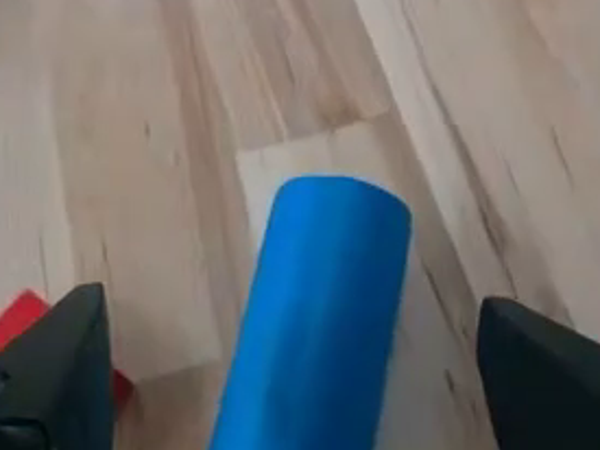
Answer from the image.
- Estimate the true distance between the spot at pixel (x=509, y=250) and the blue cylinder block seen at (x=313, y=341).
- Just about 58 mm.
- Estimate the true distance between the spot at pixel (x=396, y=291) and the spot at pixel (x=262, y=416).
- 37 mm
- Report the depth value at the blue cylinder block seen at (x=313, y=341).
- The camera is 132 mm from the blue cylinder block seen at (x=313, y=341).
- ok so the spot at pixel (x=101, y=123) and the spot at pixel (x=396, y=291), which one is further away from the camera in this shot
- The spot at pixel (x=101, y=123) is more distant.
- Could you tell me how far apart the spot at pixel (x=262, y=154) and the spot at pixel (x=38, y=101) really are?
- 64 mm or so.
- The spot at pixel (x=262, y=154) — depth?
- About 177 mm from the camera.
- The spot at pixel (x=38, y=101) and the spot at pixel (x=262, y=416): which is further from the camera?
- The spot at pixel (x=38, y=101) is further away.
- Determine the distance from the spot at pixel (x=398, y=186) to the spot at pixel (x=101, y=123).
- Approximately 79 mm.
